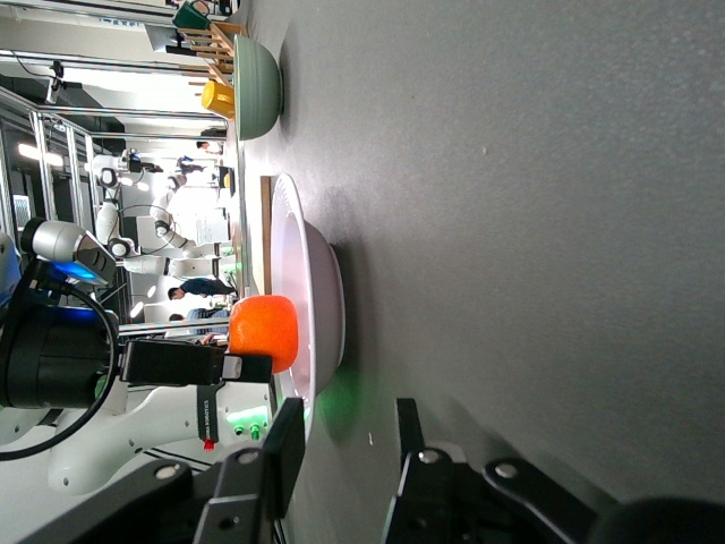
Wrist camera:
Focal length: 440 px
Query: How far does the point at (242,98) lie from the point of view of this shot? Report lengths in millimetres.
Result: Approximately 529 millimetres.
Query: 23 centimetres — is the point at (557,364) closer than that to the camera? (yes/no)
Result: Yes.
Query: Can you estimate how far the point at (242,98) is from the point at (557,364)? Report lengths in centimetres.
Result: Approximately 52 centimetres.
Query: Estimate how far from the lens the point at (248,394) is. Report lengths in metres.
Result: Approximately 0.87 metres.
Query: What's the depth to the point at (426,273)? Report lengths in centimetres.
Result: Approximately 19 centimetres.
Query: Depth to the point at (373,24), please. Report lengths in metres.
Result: Approximately 0.23 metres.
